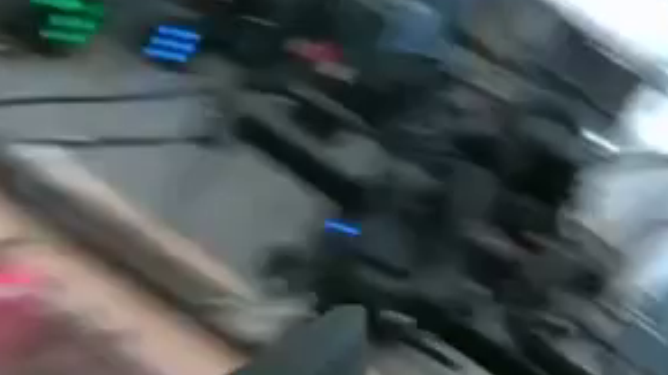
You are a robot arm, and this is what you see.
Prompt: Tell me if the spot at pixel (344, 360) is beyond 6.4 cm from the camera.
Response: Yes

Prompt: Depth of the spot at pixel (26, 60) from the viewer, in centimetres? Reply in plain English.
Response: The spot at pixel (26, 60) sits 440 cm from the camera.

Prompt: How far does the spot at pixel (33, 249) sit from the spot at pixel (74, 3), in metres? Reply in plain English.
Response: The straight-line distance between the spot at pixel (74, 3) and the spot at pixel (33, 249) is 3.96 m.

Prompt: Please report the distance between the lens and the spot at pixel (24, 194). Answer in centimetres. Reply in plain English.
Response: From the viewpoint of this photo, the spot at pixel (24, 194) is 76 cm away.

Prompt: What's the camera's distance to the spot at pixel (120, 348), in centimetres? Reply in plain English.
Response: Seen from the camera, the spot at pixel (120, 348) lies at a depth of 54 cm.

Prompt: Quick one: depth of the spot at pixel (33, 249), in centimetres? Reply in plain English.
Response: The depth of the spot at pixel (33, 249) is 70 cm.

